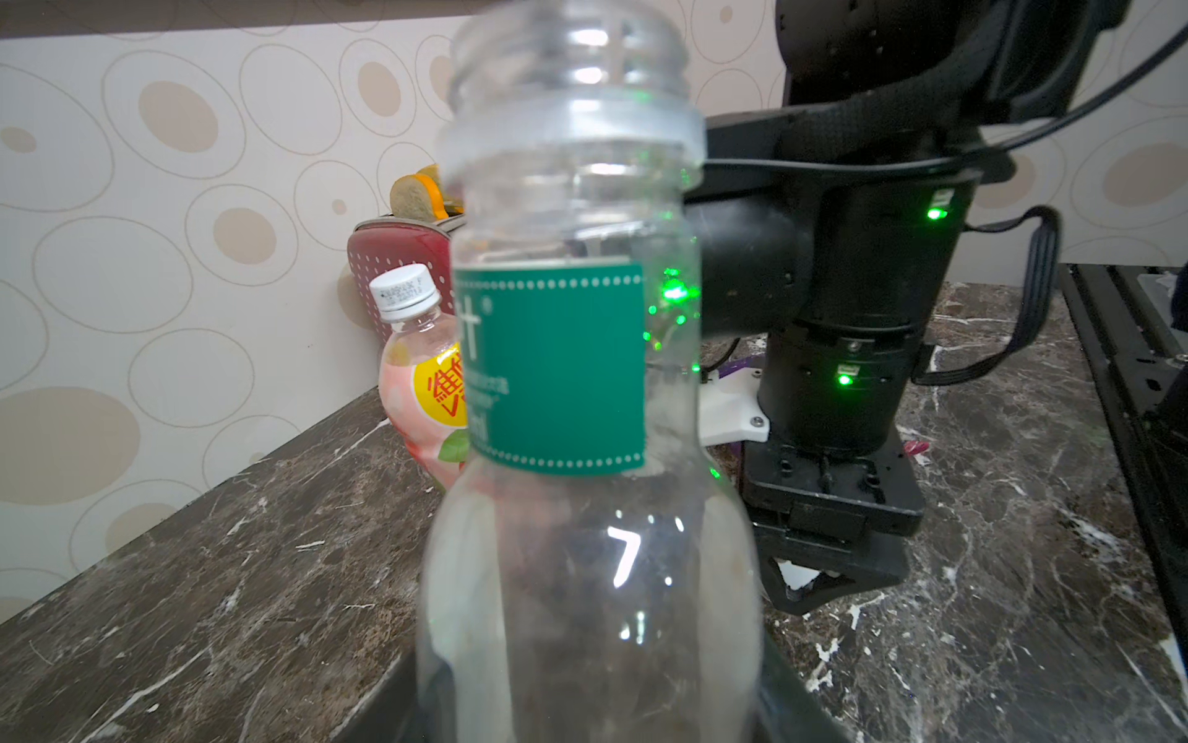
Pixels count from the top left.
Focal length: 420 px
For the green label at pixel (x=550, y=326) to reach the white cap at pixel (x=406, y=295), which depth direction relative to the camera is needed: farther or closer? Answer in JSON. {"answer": "farther"}
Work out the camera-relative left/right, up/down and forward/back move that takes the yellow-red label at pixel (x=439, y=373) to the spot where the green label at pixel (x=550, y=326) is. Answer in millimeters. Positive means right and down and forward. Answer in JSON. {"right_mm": 73, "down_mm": -7, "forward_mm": -161}
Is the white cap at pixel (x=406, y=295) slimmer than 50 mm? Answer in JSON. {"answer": true}
